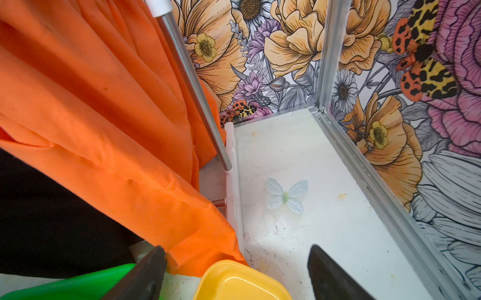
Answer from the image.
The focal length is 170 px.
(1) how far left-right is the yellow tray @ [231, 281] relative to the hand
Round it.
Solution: left by 1 centimetre
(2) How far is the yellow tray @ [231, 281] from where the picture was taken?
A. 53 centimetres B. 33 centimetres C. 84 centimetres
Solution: B. 33 centimetres
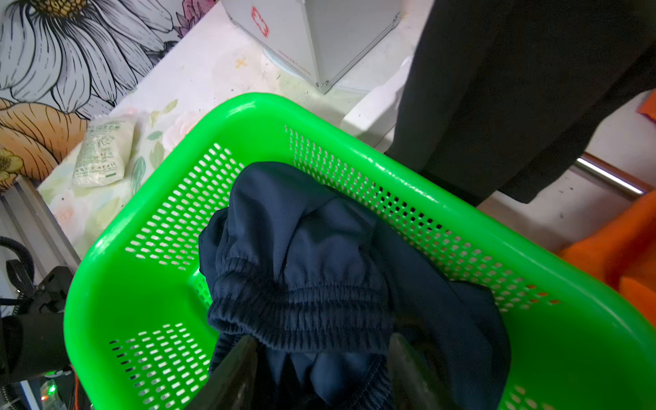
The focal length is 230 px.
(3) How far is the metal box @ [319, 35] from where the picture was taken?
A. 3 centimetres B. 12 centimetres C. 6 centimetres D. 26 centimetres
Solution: D. 26 centimetres
